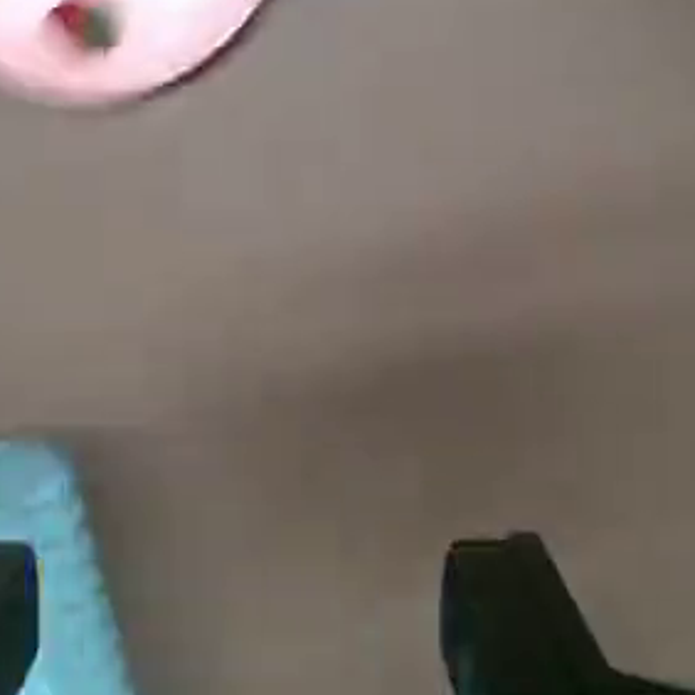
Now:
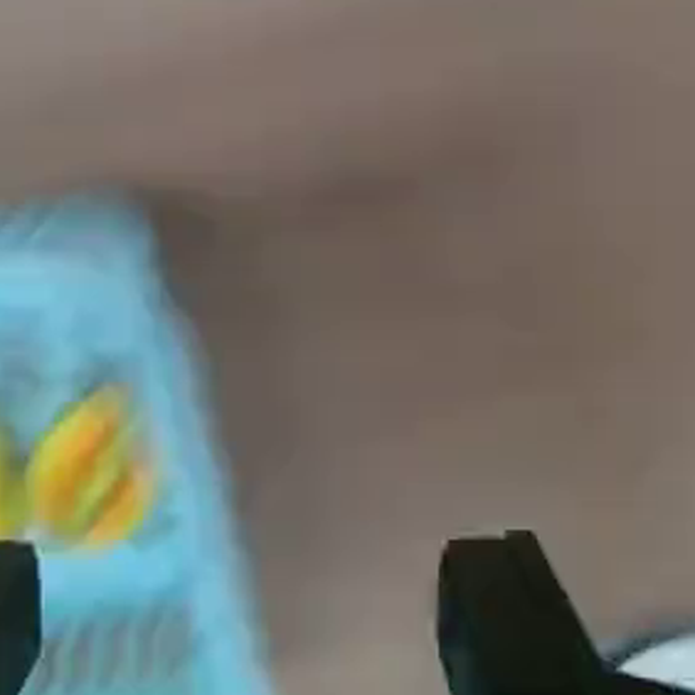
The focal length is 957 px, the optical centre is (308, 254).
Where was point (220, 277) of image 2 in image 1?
[143, 509]
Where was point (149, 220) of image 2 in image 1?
[76, 455]
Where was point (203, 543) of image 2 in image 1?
out of view
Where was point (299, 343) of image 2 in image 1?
[221, 575]
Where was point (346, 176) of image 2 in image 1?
[255, 413]
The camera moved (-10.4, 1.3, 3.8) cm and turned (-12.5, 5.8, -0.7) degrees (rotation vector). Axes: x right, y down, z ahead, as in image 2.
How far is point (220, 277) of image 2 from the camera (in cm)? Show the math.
In image 1: (143, 509)
Lens distortion: small
Corrected for the turn = (143, 509) rotated by (12.5, -5.8, 0.7) degrees = (46, 295)
Shift in x = 46 - 220 = -174 px
Pixels from centre = 46 - 308 = -262 px
Depth = (focal length × move right - pixels from centre × move ahead) / shift = (957 × (-10.4) - (-262) × 3.8) / (-174) = (-9952.8 - (-995.6)) / (-174) = -8957.2 / (-174) = 51.5 cm
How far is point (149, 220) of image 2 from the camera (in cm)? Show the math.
In image 1: (76, 455)
Lens distortion: small
Corrected for the turn = (76, 455) rotated by (12.5, -5.8, 0.7) degrees = (-25, 243)
Shift in x = -25 - 149 = -174 px
Pixels from centre = -25 - 308 = -333 px
Depth = (focal length × move right - pixels from centre × move ahead) / shift = (957 × (-10.4) - (-333) × 3.8) / (-174) = (-9952.8 - (-1265.4)) / (-174) = -8687.4 / (-174) = 49.9 cm
